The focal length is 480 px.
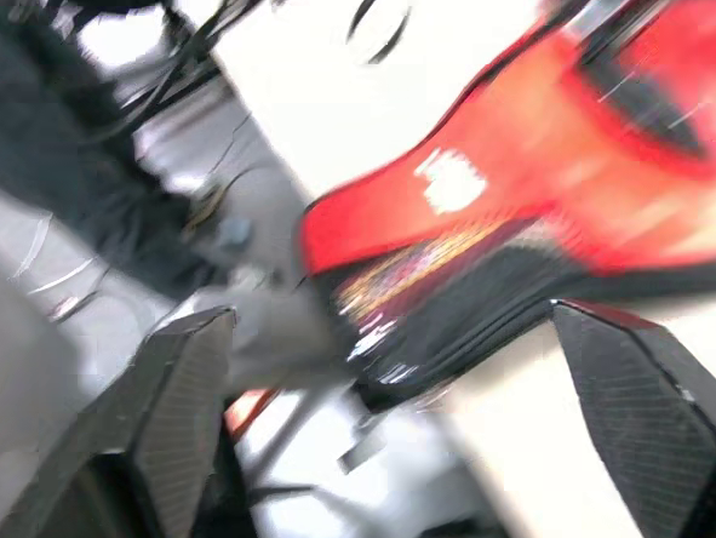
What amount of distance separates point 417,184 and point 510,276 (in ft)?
0.24

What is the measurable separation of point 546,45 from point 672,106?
0.235 feet

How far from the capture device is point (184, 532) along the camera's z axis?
0.07 metres

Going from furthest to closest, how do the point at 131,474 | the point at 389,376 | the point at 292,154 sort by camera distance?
1. the point at 292,154
2. the point at 389,376
3. the point at 131,474

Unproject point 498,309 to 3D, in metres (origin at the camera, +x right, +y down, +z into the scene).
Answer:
(0.064, 0.018, 0.220)

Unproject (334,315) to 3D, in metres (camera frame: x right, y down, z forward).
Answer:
(-0.012, 0.024, 0.244)

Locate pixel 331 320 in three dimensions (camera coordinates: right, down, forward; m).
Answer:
(-0.014, 0.026, 0.243)

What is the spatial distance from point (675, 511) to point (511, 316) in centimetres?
15.1

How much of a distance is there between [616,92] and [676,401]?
219mm

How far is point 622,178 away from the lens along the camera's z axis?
224mm

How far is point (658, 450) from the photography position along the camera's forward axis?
7.1cm

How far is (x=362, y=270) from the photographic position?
0.25 metres

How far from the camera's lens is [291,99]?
36.1 cm

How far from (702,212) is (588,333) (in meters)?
0.16

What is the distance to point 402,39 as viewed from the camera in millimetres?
360

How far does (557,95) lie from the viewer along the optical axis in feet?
0.82

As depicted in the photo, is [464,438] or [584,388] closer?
[584,388]

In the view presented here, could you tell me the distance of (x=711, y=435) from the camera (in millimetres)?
62

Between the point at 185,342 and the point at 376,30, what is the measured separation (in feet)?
1.17

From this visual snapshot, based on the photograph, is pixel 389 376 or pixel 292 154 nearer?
pixel 389 376

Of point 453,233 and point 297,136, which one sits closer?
point 453,233

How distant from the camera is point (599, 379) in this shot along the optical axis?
0.09 m

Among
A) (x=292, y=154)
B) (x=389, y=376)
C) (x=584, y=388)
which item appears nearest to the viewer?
(x=584, y=388)
